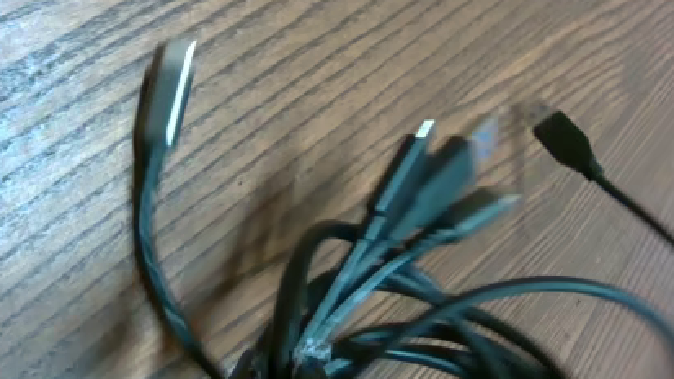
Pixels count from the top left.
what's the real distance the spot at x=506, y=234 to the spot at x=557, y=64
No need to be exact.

~4 inches.

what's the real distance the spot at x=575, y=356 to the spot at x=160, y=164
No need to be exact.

~11 inches.

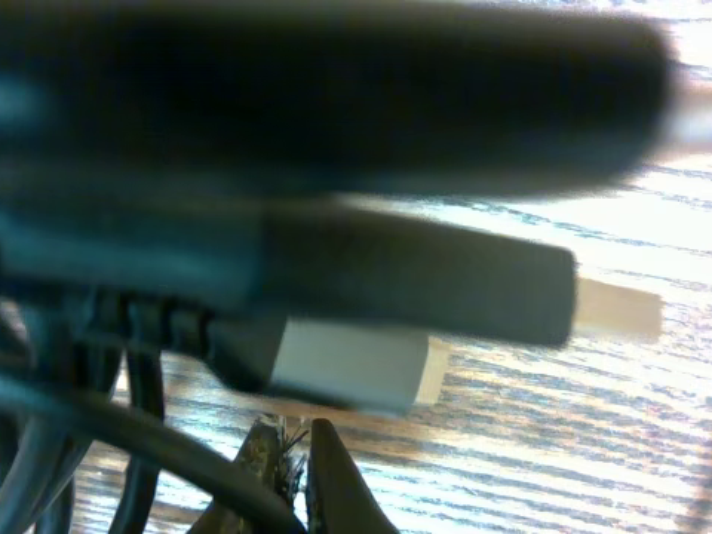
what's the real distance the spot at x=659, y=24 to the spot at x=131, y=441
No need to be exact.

~5 inches.

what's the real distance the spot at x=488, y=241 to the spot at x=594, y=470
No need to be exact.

~2 inches.

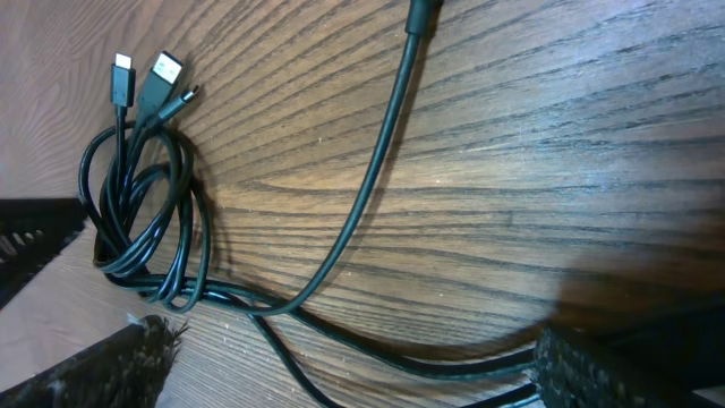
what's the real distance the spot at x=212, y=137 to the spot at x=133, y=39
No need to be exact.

~4 inches.

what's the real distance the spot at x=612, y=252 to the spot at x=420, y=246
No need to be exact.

~2 inches.

